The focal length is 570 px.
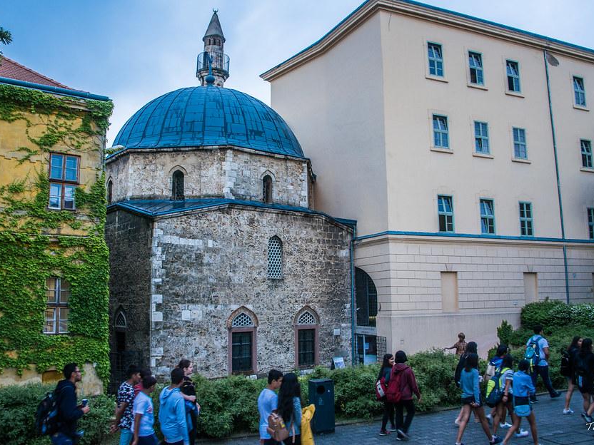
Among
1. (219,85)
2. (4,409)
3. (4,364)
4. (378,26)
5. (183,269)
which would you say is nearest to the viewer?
(4,409)

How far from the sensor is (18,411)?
36.3 ft

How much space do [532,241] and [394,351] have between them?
28.7ft

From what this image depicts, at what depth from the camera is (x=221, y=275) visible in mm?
20727

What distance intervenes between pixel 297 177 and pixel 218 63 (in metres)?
13.0

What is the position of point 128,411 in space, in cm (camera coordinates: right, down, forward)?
(-280, 313, 935)

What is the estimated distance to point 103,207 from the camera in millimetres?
16419

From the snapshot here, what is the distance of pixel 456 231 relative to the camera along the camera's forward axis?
2390 centimetres

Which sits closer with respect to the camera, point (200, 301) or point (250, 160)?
point (200, 301)

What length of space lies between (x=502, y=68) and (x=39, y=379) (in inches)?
896

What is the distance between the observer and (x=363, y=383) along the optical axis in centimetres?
1385

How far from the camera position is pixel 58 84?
17317mm

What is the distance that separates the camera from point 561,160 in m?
27.3

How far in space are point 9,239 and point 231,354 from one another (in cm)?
875

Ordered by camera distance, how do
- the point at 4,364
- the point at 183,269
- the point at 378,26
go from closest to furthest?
1. the point at 4,364
2. the point at 183,269
3. the point at 378,26

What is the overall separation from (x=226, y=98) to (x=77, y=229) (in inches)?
514

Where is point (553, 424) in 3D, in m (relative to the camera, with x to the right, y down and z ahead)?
(5.69, 4.49, 12.67)

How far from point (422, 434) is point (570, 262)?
58.0 ft

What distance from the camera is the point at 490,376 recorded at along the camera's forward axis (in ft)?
37.5

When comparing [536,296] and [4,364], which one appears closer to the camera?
[4,364]

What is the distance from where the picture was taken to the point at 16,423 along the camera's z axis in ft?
35.9

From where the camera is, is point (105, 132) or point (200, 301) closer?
point (105, 132)

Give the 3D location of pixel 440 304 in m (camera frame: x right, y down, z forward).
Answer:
(5.82, 3.31, 23.03)
